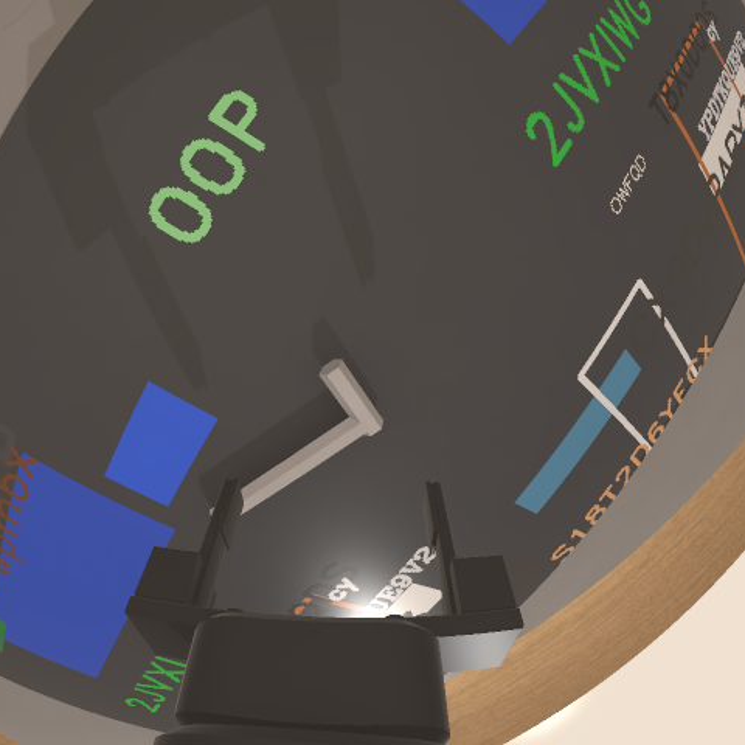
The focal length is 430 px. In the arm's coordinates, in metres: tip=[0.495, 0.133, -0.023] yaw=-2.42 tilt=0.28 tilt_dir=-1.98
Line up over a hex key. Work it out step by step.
Hex key: pixel (326, 443)
Where the gripper would land: (321, 462)
Error right in the image ≈ 0.002 m
Error up in the image ≈ 0.009 m
Image right, in the arm's axes = (cos(yaw), sin(yaw)) = (cos(-2.42), sin(-2.42)) = (-0.751, -0.661)
Image up, in the arm's axes = (-sin(yaw), cos(yaw)) = (0.661, -0.751)
Move = error right × image right + error up × image up = 0.002 × (-0.751, -0.661) + 0.009 × (0.661, -0.751) = (0.004, -0.008) m
New position = tip + move = (0.495, 0.133) + (0.004, -0.008) = (0.499, 0.125) m
Length of the move = √(0.004² + (-0.008)²) = 0.009 m
Already lined up (within 0.02 m)? 0.009 < 0.02, so yes
